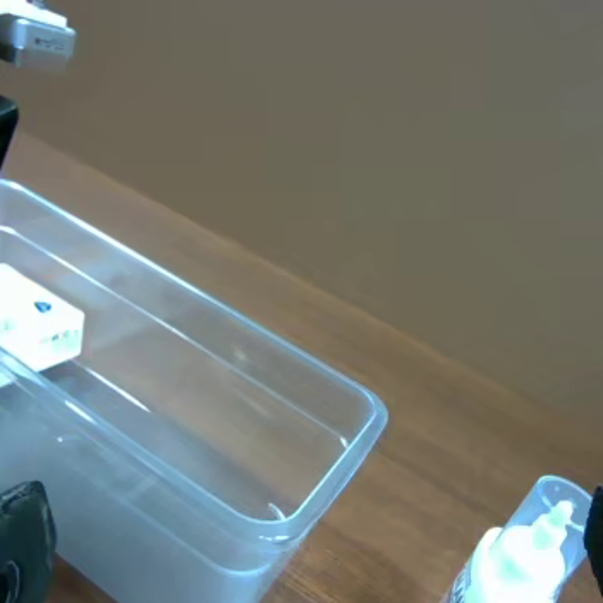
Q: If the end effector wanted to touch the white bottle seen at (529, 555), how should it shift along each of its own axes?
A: right by 77 mm, then down by 110 mm, then forward by 88 mm
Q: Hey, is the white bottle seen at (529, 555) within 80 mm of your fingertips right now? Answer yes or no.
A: no
